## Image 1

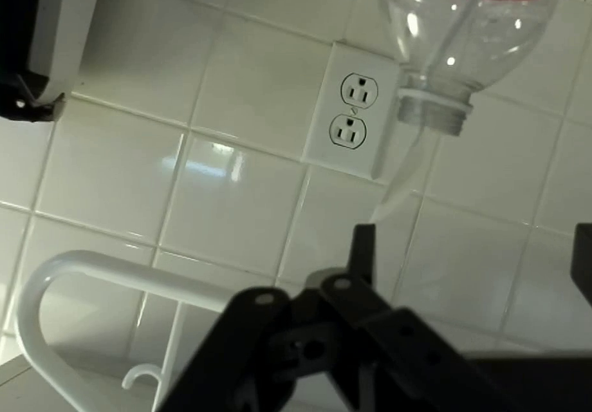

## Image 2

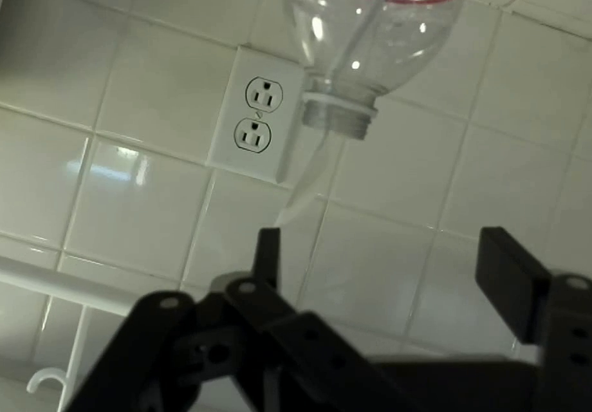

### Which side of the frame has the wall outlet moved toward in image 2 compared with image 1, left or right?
Left.

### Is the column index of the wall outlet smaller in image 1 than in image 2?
No.

